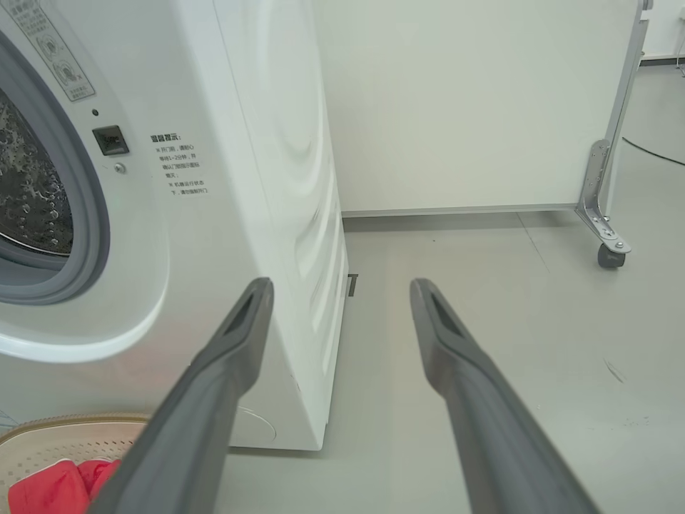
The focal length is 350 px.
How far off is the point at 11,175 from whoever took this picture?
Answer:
Around 47.5 cm
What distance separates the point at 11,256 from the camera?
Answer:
Around 38.9 cm
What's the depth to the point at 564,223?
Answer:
Around 87.5 cm
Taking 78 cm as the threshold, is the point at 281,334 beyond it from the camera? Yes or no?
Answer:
No
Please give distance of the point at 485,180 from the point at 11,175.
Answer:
Around 85.5 cm
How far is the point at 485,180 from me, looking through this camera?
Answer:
Around 80.3 cm
